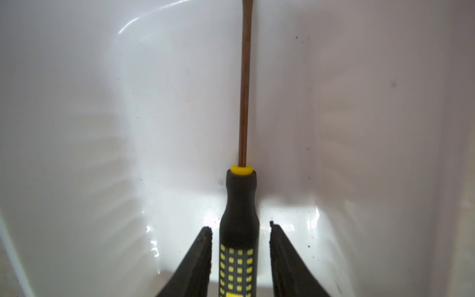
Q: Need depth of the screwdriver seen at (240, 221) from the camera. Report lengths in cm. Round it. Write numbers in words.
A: ten centimetres
